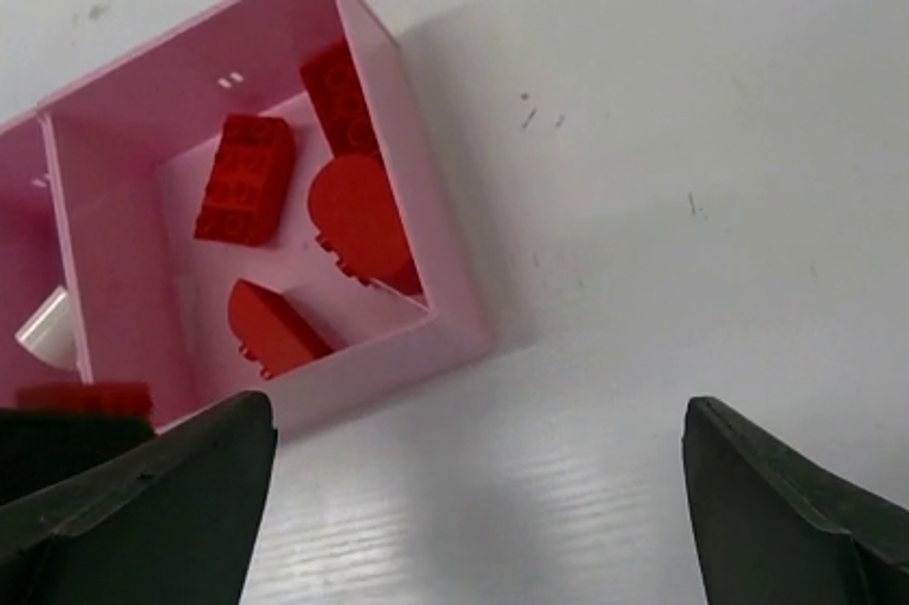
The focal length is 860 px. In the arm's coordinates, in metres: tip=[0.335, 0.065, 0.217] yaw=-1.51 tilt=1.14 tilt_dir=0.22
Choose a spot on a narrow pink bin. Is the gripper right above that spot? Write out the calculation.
Narrow pink bin: at (81, 198)
Going straight down, the gripper lands at: (663, 472)
Gap right in the image: about -0.239 m
Gap up in the image: about 0.118 m
Image right, in the arm's axes = (cos(yaw), sin(yaw)) = (cos(-1.51), sin(-1.51)) = (0.061, -0.998)
Image up, in the arm's axes = (-sin(yaw), cos(yaw)) = (0.998, 0.061)
Move = gap right * image right + gap up * image up = -0.239 * (0.061, -0.998) + 0.118 * (0.998, 0.061) = (0.103, 0.246) m
Goal = tip + move = (0.335, 0.065) + (0.103, 0.246) = (0.438, 0.311) m
Distance to move = sqrt(0.103^2 + 0.246^2) = 0.267 m
Lined up (within 0.02 m)? 0.267 >= 0.02, so no
